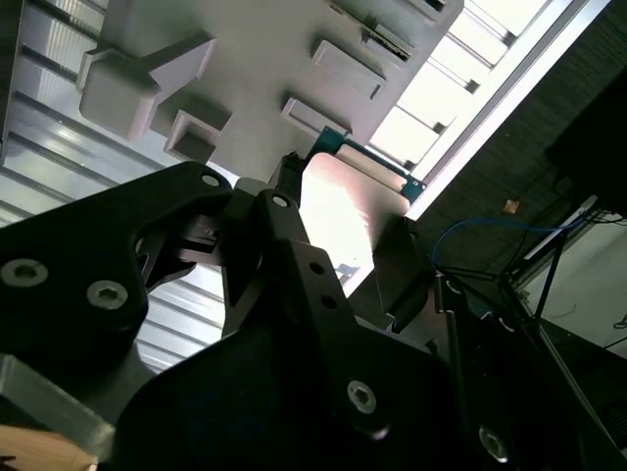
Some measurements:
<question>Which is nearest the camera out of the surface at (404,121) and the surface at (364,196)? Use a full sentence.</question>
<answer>When the surface at (404,121) and the surface at (364,196) are compared by distance to the camera, the closer is the surface at (364,196).</answer>
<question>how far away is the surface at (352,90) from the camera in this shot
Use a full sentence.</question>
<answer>The depth of the surface at (352,90) is 30.0 centimeters.</answer>
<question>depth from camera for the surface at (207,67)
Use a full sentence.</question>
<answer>The depth of the surface at (207,67) is 29.4 centimeters.</answer>
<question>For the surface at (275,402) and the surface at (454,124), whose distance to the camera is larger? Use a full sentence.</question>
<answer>Ranking the surface at (275,402) and the surface at (454,124) by depth, the farther comes out as the surface at (454,124).</answer>
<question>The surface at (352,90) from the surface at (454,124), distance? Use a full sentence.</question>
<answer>The surface at (352,90) and the surface at (454,124) sit about 9.1 centimeters from each other.</answer>
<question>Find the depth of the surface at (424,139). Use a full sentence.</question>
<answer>From where the picture was taken, the surface at (424,139) is about 32.9 centimeters away.</answer>
